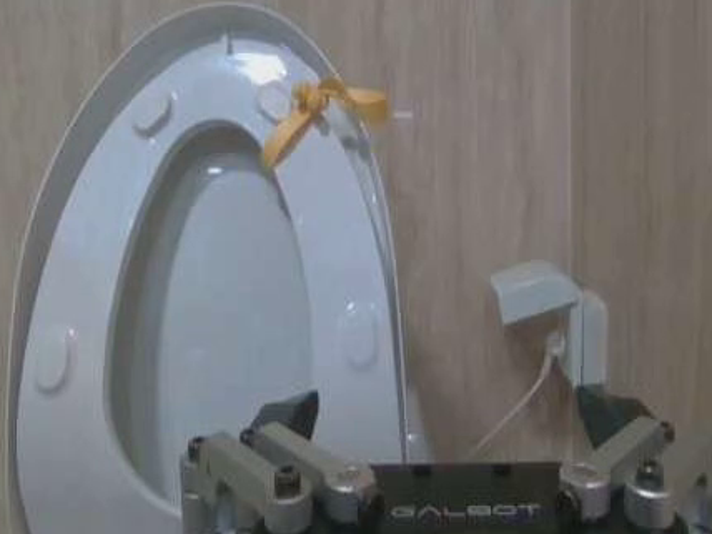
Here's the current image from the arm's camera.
[request] Along the viewing direction, how far away is the point at (654,57)? Give it in millimeters.
[reply] 571 millimeters.
[request] Of the point at (692,183) and the point at (77,17), which sits deeper in the scene?
[reply] The point at (77,17).
[request] farther from camera: the point at (110,0) or the point at (679,305)?
[reply] The point at (110,0).
[request] In this picture, how far from the camera is the point at (232,237)? Give it in millimeters.
[reply] 624 millimeters.
[request] what is distance of the point at (34,408) to the camera
Give it in millimeters.
[reply] 574 millimeters.
[request] In three-dimensional space, how far apart are the point at (679,305) and the point at (232,237)? Give it in millimeters.
[reply] 493 millimeters.
